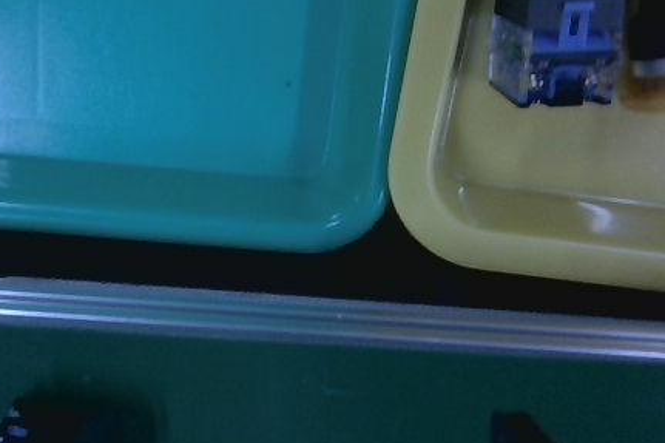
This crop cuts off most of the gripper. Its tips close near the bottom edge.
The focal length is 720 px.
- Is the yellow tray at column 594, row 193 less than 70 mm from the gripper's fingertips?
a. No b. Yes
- a
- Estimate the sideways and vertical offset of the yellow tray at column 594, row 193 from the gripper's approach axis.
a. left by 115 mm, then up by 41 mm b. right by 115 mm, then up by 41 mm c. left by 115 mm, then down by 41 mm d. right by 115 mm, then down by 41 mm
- b
